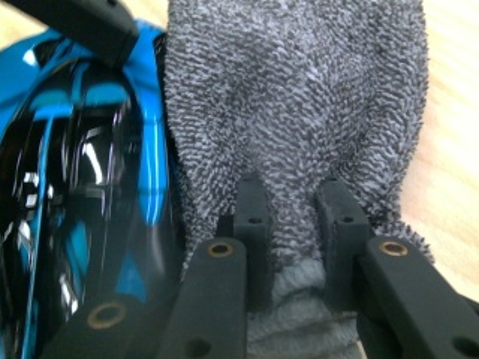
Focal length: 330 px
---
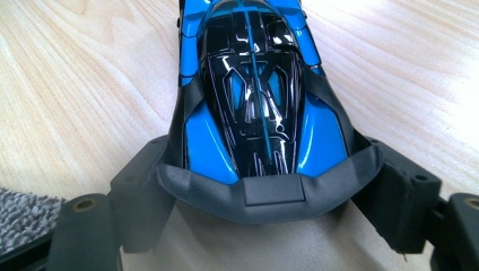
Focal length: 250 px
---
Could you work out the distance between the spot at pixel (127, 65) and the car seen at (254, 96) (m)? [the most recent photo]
0.091 m.
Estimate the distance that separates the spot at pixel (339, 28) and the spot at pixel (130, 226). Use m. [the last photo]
0.158 m.
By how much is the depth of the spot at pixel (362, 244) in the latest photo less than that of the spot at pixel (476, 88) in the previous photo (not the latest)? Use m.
0.039 m.
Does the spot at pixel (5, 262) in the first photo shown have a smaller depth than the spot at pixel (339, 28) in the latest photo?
Yep.
